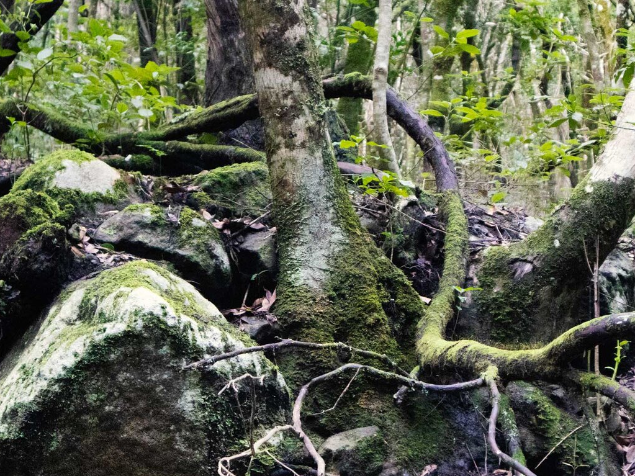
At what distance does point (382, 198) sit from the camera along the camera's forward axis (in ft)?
15.8

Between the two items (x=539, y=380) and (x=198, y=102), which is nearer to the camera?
(x=539, y=380)

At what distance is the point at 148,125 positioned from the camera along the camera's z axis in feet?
22.4

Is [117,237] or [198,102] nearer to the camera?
[117,237]

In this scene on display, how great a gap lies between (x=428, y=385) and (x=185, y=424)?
3.68 feet

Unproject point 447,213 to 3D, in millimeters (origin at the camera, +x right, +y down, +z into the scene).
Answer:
(1016, -193, 4631)

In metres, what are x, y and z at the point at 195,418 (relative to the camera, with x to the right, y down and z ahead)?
(-0.56, 0.83, 2.73)

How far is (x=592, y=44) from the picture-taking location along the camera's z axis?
8138 mm

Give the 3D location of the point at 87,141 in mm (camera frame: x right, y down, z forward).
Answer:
(-2300, -963, 5965)

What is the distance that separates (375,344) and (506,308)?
1015 mm

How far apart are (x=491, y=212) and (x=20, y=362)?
4.29m

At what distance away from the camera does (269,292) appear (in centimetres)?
402

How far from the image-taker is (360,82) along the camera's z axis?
5159mm

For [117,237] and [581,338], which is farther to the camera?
[117,237]

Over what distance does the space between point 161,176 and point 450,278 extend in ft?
9.47

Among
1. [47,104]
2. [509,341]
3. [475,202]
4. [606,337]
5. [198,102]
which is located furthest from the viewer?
[198,102]

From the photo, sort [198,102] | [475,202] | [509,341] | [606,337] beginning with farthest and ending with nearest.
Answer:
[198,102], [475,202], [509,341], [606,337]

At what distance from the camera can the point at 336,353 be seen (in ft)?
11.3

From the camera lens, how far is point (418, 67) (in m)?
10.2

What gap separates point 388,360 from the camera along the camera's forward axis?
125 inches

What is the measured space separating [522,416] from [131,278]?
8.09 feet

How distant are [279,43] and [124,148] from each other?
2.88m

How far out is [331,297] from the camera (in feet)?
11.7
